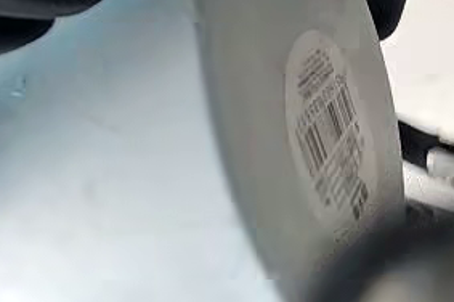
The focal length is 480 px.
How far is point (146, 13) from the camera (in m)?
0.077
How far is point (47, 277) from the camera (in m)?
0.089
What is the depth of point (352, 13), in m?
0.113
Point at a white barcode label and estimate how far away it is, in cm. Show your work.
Location: (331, 143)
Edges: (300, 39), (354, 224)
Span in pixels = √((354 - 300)² + (224 - 39)²) = 193 px
Real span ≈ 4.2 cm
Depth = focal length · real span / span in pixels = 480 · 4.2 / 193 = 10.4 cm
